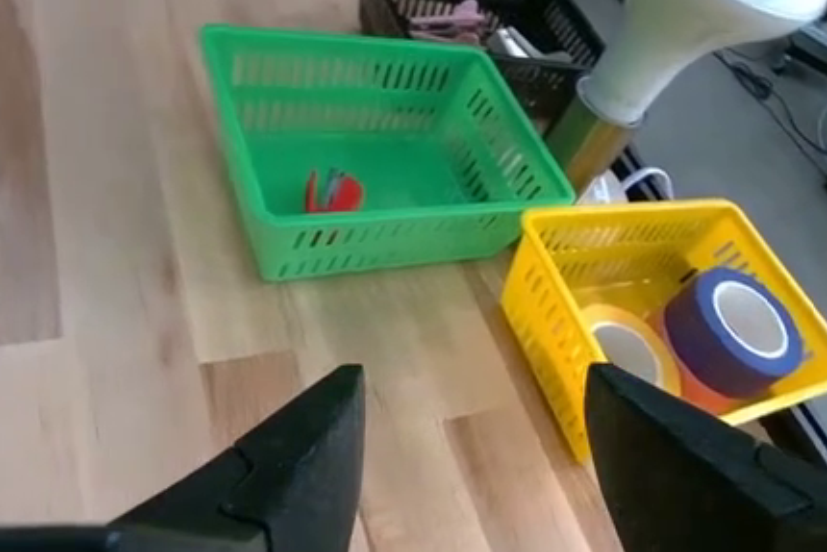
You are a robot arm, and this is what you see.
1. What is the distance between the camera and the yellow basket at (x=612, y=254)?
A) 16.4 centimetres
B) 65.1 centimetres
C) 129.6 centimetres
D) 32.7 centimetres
D
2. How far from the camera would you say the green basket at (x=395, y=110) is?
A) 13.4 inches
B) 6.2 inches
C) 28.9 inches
A
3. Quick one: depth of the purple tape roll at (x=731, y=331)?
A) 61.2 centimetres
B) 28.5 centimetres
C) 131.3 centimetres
B
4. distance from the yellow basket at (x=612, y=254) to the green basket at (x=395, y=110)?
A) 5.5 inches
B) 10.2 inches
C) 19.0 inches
A
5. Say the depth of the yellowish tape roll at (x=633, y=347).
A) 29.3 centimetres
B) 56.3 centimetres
A
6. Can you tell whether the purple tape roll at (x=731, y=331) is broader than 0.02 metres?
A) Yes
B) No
A
